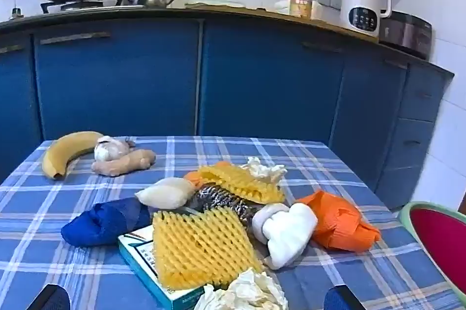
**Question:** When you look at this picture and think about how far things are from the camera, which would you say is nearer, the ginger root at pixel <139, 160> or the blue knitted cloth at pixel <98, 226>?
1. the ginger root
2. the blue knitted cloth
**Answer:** 2.

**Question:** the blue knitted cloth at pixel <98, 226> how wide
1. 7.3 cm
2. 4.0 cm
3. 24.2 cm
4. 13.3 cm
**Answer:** 2.

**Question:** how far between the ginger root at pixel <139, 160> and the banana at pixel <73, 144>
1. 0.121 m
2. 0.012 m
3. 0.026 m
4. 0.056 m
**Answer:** 1.

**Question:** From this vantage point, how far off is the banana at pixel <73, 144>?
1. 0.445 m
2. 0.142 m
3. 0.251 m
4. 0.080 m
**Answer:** 1.

